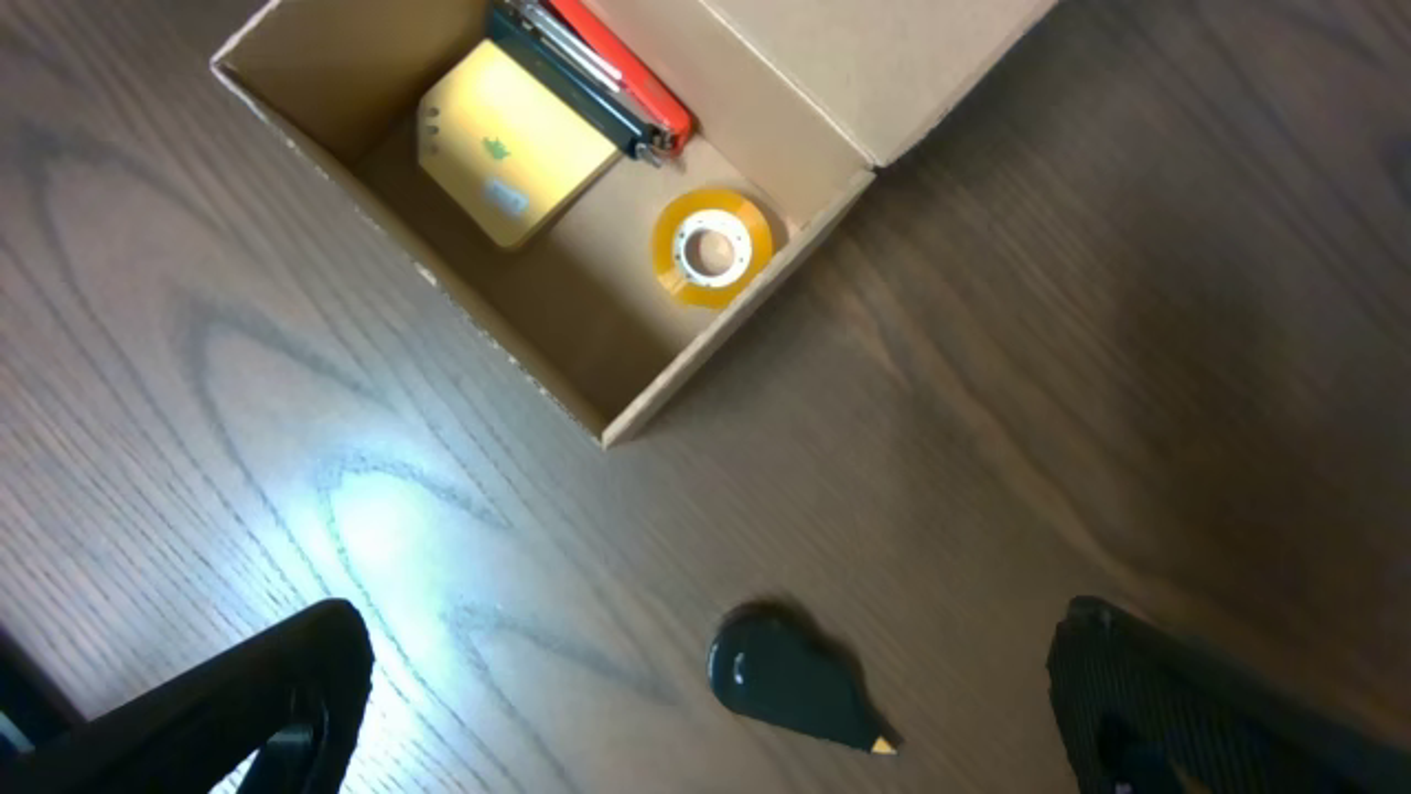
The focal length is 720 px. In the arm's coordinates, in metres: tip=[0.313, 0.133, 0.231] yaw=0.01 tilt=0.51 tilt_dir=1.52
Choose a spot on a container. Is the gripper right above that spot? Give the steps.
Container: pixel (858, 65)
Spot straight below the gripper: (684, 509)
Gap right in the picture: about 0.058 m
Gap up in the picture: about 0.159 m
Picture right, in the arm's axes = (cos(yaw), sin(yaw)) = (cos(0.01), sin(0.01)) = (1.000, 0.010)
Picture up, in the arm's axes = (-sin(yaw), cos(yaw)) = (-0.010, 1.000)
Move = gap right * picture right + gap up * picture up = 0.058 * (1.000, 0.010) + 0.159 * (-0.010, 1.000) = (0.056, 0.160) m
New position = tip + move = (0.313, 0.133) + (0.056, 0.160) = (0.369, 0.293) m
Length of the move = sqrt(0.056^2 + 0.160^2) = 0.170 m
Lined up (within 0.02 m)? 0.170 >= 0.02, so no
